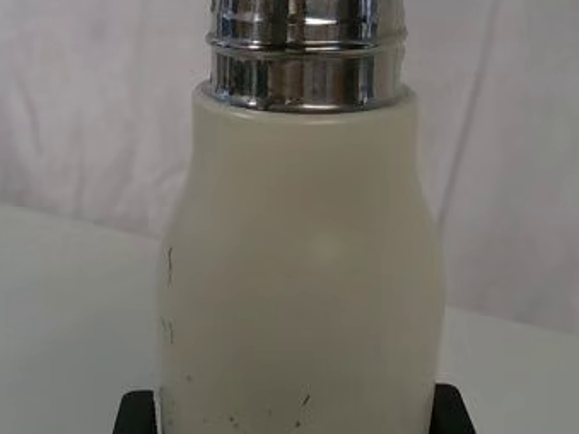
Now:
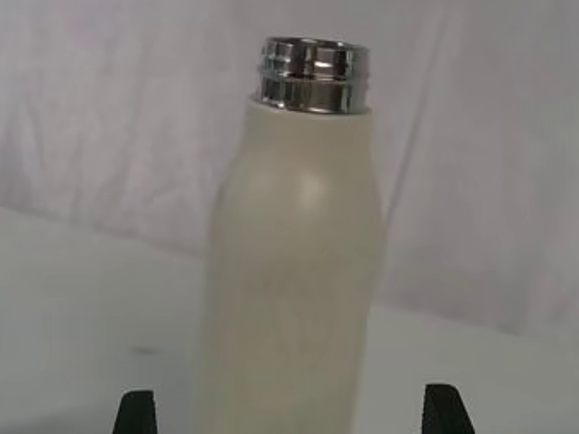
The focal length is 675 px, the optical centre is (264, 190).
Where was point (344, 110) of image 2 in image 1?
[362, 101]
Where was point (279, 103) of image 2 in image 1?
[248, 99]
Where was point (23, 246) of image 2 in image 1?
[10, 249]
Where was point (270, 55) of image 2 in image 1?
[225, 12]
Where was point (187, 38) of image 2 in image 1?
out of view
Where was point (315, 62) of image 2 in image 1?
[305, 18]
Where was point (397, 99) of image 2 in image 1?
[449, 49]
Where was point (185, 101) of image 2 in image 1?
[191, 65]
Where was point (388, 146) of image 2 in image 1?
[440, 108]
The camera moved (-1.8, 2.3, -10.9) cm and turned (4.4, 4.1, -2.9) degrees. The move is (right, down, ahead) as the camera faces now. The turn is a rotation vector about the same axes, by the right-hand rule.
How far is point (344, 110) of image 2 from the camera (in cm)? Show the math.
In image 1: (362, 101)
Lens distortion: small
With the camera's turn undone = (362, 101) rotated by (-4.4, -4.1, 2.9) degrees = (316, 158)
Disparity in y = 158 - 110 = 48 px
Pixels from centre = 158 - 190 = -32 px
Depth = (focal length * move down - pixels from centre * move ahead) / disparity = (675 * 2.3 - (-32) * (-10.9)) / 48 = (1552.5 - 348.8) / 48 = 1203.7 / 48 = 25.1 cm
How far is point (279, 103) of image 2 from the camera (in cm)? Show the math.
In image 1: (248, 99)
Lens distortion: small
With the camera's turn undone = (248, 99) rotated by (-4.4, -4.1, 2.9) degrees = (203, 149)
Disparity in x = 203 - 279 = -76 px
Pixels from centre = 203 - 264 = -61 px
Depth = (focal length * move right - pixels from centre * move ahead) / disparity = (675 * (-1.8) - (-61) * (-10.9)) / (-76) = (-1215 - 664.9) / (-76) = -1879.9 / (-76) = 24.7 cm
